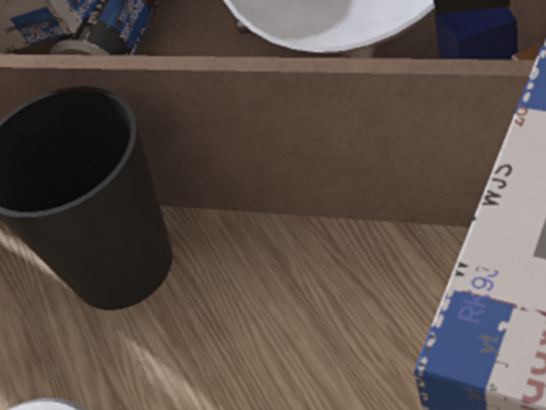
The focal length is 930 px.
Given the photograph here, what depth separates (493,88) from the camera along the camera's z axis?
0.435 m

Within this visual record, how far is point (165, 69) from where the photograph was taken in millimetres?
482

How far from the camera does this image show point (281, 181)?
0.535 m

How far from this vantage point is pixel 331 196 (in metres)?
0.534

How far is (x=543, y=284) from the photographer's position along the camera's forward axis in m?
0.253

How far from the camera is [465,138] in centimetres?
46.7

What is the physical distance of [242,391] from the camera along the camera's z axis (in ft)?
1.615
